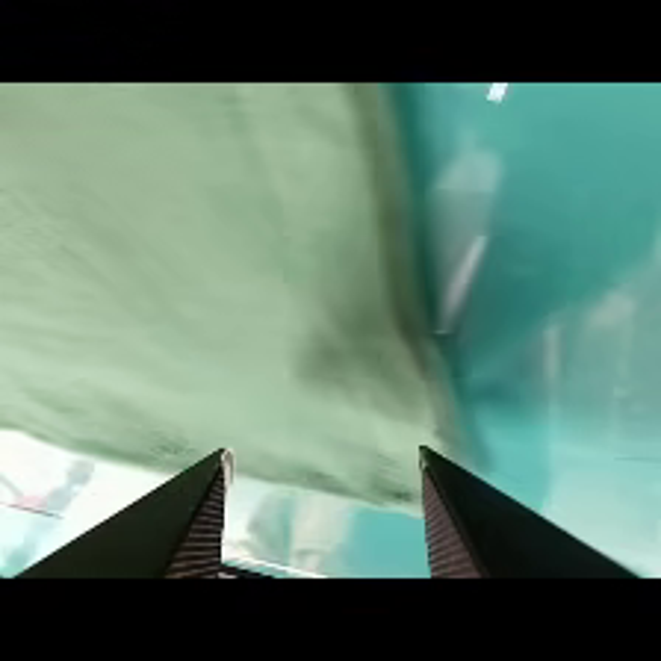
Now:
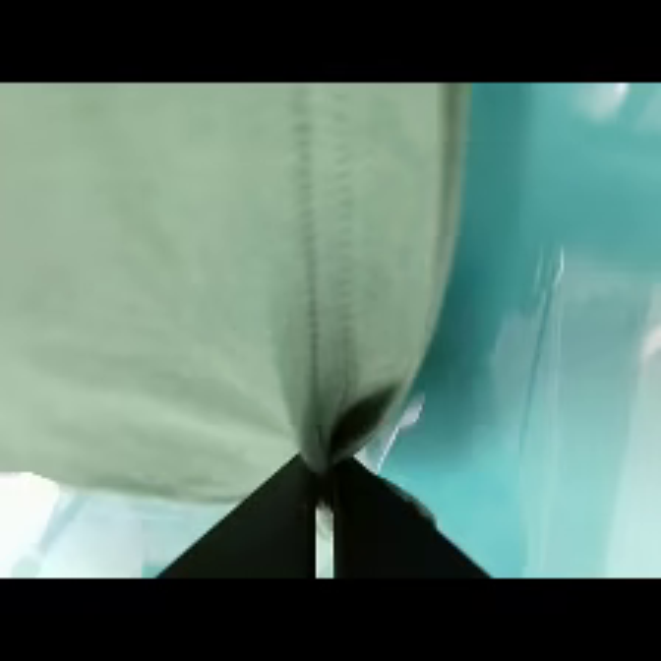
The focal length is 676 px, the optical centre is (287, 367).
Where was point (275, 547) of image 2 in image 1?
on the gripper
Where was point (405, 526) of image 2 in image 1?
on the gripper
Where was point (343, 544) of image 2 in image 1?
on the gripper
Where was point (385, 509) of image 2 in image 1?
on the gripper
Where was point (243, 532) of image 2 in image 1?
on the gripper
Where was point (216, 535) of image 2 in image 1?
on the gripper
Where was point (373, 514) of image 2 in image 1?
on the gripper
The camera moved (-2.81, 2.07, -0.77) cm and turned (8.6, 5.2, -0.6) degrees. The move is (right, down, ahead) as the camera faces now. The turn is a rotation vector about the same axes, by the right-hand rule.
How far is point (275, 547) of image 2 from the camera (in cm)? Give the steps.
Match in image 1: it moves with the camera, so can't triangulate
Depth by eye ≈ 11.4 cm
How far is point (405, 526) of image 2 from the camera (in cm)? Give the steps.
Match in image 1: it moves with the camera, so can't triangulate
Depth by eye ≈ 12.2 cm
